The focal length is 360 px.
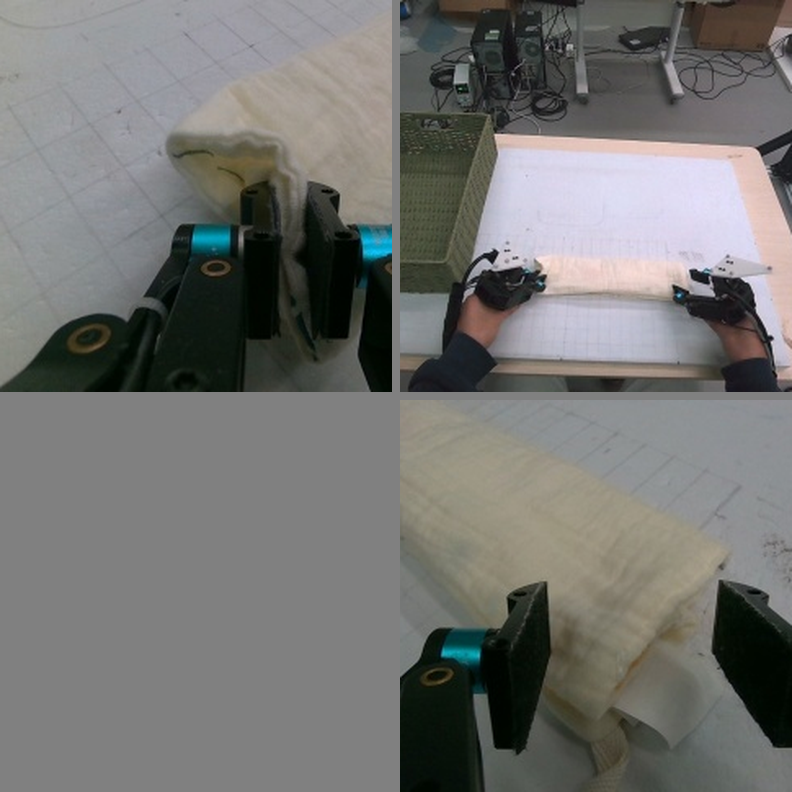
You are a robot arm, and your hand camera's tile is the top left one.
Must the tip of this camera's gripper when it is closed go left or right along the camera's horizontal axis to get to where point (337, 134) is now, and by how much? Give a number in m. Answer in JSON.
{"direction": "right", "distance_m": 0.023}

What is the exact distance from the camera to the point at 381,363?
6.3 centimetres

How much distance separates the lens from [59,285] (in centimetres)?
11.0

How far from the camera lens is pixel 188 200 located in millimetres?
105

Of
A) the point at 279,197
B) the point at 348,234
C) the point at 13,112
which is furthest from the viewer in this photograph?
the point at 13,112

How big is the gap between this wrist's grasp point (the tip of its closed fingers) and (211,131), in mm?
36

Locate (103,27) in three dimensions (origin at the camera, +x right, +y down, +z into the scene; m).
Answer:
(-0.041, -0.077, 0.170)

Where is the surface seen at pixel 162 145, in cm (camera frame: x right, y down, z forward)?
(-1.2, -1.8, 13.4)

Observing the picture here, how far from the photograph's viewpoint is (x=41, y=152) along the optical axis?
0.441 ft

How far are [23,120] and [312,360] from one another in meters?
0.13

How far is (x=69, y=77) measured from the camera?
153 millimetres

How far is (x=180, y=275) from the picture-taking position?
0.257ft

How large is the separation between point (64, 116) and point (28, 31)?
5.5cm

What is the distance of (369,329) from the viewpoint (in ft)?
0.22

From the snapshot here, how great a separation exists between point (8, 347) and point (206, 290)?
2.65 inches

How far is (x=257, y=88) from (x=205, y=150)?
4.8cm

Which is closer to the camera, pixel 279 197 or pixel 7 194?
pixel 279 197

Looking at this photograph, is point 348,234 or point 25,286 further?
point 25,286

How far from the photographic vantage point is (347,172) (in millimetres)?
110

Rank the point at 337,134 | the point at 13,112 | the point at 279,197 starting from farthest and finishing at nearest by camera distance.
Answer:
1. the point at 13,112
2. the point at 337,134
3. the point at 279,197

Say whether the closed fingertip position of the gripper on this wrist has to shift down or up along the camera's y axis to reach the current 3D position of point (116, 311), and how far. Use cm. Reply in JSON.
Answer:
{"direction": "down", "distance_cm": 2.5}

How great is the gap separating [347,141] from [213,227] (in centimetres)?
6.5

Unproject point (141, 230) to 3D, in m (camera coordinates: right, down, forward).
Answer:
(-0.017, 0.011, 0.117)

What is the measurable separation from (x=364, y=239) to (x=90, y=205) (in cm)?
8.6

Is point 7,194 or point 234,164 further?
point 7,194

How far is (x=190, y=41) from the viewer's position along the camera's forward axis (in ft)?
0.54

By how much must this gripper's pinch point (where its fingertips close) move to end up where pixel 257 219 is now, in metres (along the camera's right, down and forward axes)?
(-0.012, -0.002, -0.024)
